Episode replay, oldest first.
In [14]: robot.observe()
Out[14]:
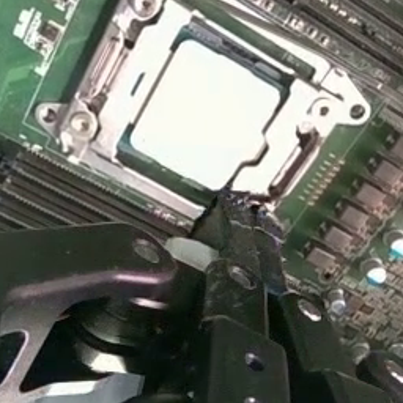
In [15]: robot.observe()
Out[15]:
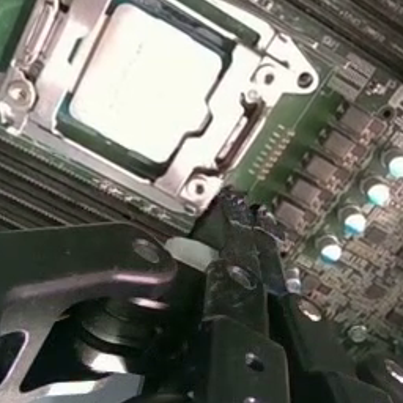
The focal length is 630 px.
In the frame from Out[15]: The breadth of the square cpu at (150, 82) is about 4.3 centimetres.
